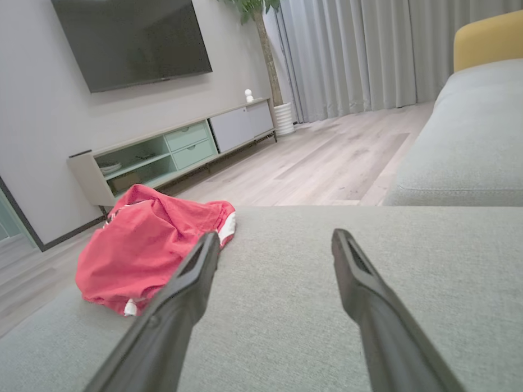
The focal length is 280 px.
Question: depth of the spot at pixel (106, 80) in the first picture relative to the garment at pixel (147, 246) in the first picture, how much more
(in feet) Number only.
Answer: 5.5

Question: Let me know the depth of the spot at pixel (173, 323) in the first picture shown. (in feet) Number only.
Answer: 0.2

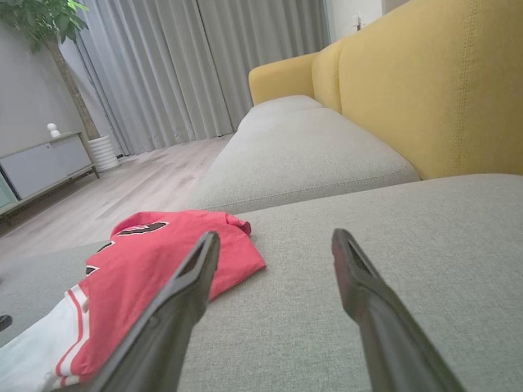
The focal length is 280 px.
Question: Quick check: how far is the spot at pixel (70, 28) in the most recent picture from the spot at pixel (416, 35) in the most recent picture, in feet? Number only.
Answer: 10.6

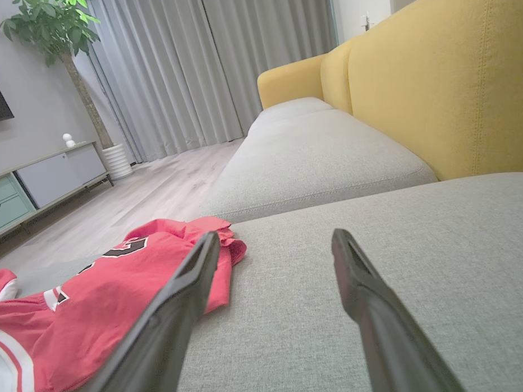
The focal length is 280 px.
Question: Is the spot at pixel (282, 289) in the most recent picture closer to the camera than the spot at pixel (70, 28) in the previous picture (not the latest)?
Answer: yep

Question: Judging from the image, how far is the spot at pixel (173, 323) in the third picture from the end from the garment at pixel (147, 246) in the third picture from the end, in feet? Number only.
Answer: 1.0

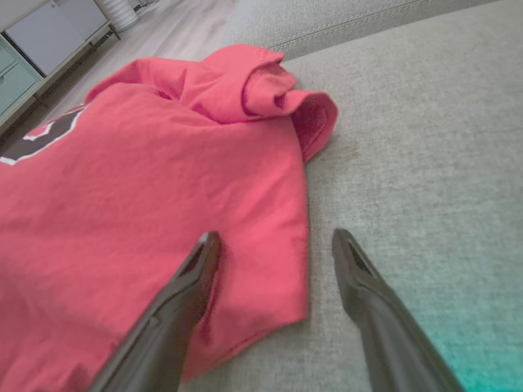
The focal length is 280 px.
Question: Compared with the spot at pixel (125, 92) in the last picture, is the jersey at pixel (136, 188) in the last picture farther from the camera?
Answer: nope

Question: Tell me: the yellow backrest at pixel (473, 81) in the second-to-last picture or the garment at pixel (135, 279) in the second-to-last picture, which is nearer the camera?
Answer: garment

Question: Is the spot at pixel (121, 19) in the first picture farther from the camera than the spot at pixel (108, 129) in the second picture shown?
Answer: nope

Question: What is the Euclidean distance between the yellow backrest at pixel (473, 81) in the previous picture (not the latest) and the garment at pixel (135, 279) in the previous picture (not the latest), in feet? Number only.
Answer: 1.9

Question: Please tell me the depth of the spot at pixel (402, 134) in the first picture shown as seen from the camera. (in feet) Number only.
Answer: 6.9

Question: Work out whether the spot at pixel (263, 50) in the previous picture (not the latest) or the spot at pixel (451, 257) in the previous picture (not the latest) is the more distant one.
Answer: spot at pixel (263, 50) in the previous picture (not the latest)

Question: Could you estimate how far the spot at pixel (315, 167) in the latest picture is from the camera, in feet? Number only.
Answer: 0.4

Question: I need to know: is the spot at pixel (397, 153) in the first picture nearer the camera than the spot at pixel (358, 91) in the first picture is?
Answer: yep

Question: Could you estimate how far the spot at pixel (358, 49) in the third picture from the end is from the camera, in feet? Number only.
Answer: 3.4

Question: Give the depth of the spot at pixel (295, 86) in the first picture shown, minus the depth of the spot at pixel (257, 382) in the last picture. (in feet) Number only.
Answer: 12.6

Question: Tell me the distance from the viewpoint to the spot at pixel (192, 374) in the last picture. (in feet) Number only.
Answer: 0.3

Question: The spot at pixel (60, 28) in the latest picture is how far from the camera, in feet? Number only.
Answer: 6.6

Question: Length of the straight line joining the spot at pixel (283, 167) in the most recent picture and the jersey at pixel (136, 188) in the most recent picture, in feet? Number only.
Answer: 0.2

